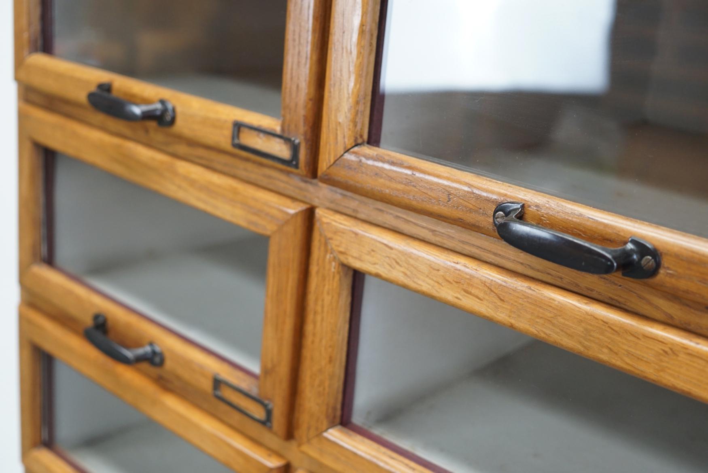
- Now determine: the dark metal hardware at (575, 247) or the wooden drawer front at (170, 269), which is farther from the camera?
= wooden drawer front
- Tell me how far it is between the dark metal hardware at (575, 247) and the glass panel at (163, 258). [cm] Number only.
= 37.3
